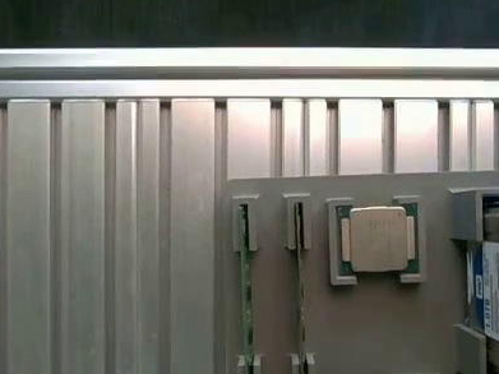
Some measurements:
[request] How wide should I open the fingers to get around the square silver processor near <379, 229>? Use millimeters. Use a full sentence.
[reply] The real width of the square silver processor near <379, 229> is roughly 39 mm.
